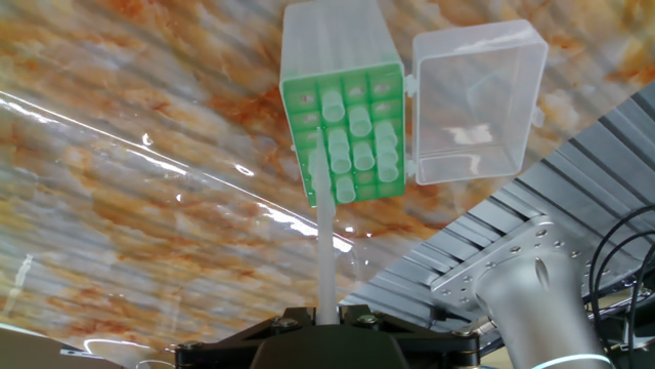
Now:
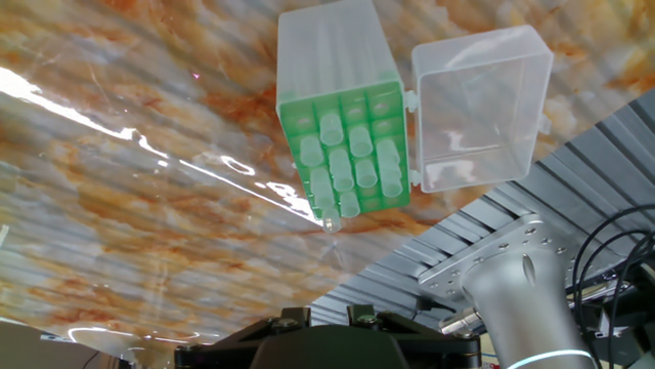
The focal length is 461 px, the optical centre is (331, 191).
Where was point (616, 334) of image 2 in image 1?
[642, 346]
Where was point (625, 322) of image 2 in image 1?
[648, 332]
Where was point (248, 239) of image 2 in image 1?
[257, 245]
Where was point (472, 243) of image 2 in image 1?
[483, 248]
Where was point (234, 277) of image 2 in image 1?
[245, 285]
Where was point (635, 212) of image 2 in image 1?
[648, 211]
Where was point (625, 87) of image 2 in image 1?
[626, 80]
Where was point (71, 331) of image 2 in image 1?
[87, 342]
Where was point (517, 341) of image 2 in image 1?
[532, 347]
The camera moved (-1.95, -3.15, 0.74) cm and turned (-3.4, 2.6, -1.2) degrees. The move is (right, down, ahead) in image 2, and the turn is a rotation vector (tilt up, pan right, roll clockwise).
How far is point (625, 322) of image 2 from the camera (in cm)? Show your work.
Match in image 1: (648, 332)
Lens distortion: small
Without the rotation = (648, 332) rotated by (3.4, -2.6, 1.2) degrees = (611, 305)
Shift in y = 305 - 322 = -17 px
Pixels from centre = 305 - 191 = 114 px
Depth = (focal length * move down - pixels from centre * move ahead) / shift = (461 * (-3.15) - 114 * 0.74) / (-17) = (-1452.15 - 84.36) / (-17) = -1536.51 / (-17) = 90.4 cm
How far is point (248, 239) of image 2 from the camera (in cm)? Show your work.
Match in image 1: (257, 245)
Lens distortion: small
Without the rotation = (257, 245) rotated by (3.4, -2.6, 1.2) degrees = (235, 216)
Shift in y = 216 - 239 = -23 px
Pixels from centre = 216 - 191 = 25 px
Depth = (focal length * move down - pixels from centre * move ahead) / shift = (461 * (-3.15) - 25 * 0.74) / (-23) = (-1452.15 - 18.5) / (-23) = -1470.65 / (-23) = 63.9 cm
